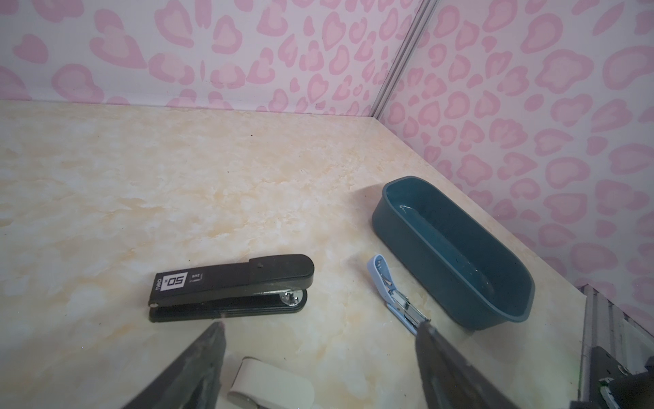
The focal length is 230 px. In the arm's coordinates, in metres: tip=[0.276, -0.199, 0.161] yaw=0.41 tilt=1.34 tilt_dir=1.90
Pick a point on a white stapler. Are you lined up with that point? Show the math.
White stapler: pixel (273, 386)
Where the gripper would land if it went straight down: below the picture
Error right in the picture ≈ 0.007 m
Error up in the picture ≈ 0.011 m
Picture right, in the arm's axes = (cos(yaw), sin(yaw)) = (cos(0.41), sin(0.41)) = (0.917, 0.399)
Picture up, in the arm's axes = (-sin(yaw), cos(yaw)) = (-0.399, 0.917)
Move = error right · picture right + error up · picture up = 0.007 · (0.917, 0.399) + 0.011 · (-0.399, 0.917) = (0.002, 0.013) m
Goal = tip + move = (0.276, -0.199) + (0.002, 0.013) = (0.278, -0.186) m
Length of the move = √(0.002² + 0.013²) = 0.013 m
Lined up (within 0.02 m)? 0.013 < 0.02, so yes
